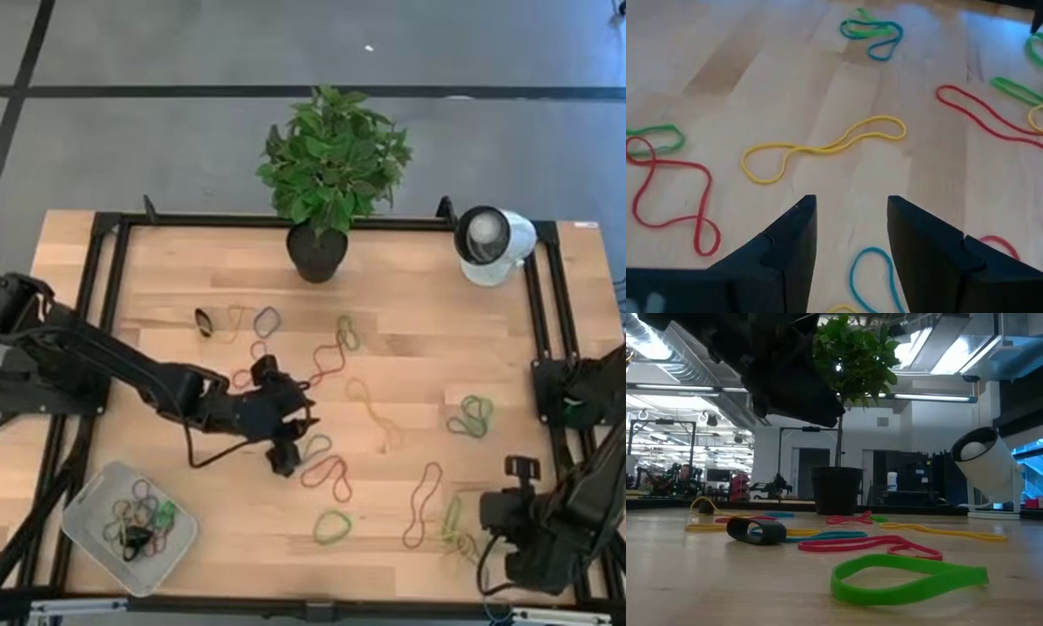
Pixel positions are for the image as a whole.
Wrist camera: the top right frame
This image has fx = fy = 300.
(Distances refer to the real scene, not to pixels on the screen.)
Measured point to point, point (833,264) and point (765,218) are 6.1 cm apart.
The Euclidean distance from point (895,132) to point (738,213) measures 16.0 cm.
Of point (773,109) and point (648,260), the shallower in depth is point (648,260).
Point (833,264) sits 20.9 cm from the camera.
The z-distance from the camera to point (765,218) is 22.3 cm.
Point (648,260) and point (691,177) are 6.9 cm apart.
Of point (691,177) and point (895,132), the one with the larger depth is point (895,132).
